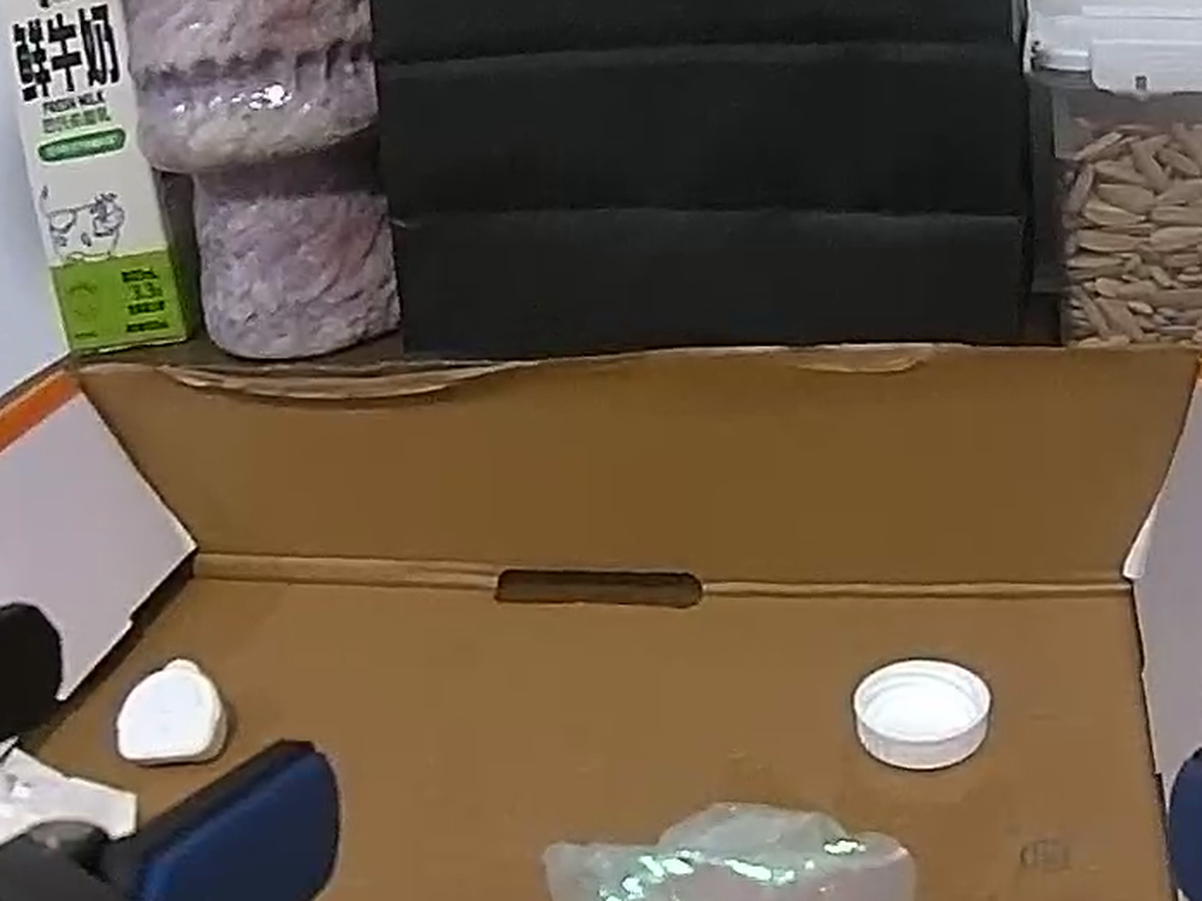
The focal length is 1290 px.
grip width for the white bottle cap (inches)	1.2
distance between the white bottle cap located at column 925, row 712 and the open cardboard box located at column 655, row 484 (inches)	4.0
